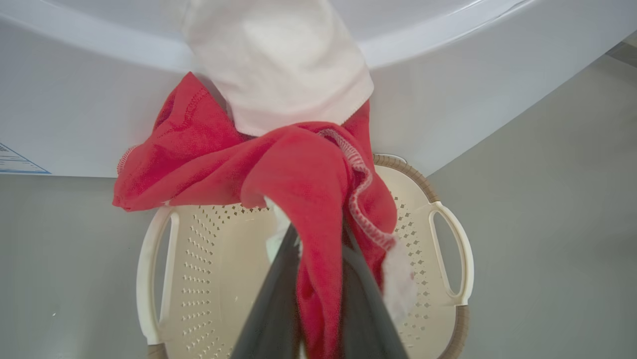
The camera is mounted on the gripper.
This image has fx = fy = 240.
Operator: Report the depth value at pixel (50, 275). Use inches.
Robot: 10.5 inches
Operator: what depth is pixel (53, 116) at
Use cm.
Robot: 20.4 centimetres
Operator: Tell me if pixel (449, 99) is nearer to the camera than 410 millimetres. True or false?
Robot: true
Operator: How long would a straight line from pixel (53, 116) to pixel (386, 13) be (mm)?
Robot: 293 millimetres
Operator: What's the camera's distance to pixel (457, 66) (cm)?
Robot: 19.4 centimetres
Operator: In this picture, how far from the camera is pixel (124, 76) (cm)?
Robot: 17.4 centimetres
